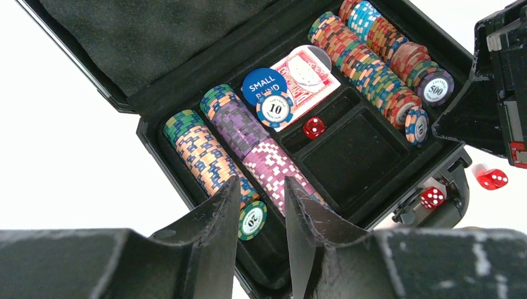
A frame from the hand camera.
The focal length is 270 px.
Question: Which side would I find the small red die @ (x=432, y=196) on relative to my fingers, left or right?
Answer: right

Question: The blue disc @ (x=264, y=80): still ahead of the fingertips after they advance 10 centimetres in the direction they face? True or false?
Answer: True.

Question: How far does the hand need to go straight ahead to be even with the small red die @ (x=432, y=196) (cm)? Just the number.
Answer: 5.4

